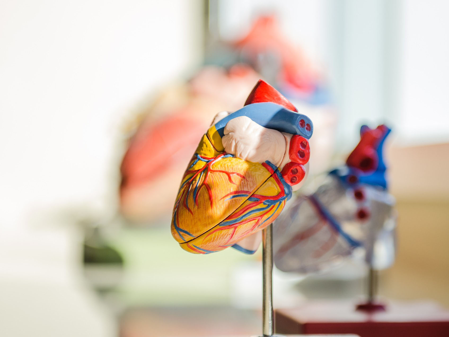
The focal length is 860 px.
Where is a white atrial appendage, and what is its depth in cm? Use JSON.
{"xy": [253, 141], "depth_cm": 57.8}
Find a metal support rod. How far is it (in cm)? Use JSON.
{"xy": [372, 285], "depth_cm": 77.3}
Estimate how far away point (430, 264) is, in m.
1.12
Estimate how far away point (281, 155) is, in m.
0.58
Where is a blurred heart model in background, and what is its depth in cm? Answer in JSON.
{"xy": [200, 108], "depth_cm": 112.5}
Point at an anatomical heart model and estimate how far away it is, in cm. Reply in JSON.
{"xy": [241, 174], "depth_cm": 57.2}
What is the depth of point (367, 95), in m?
1.59
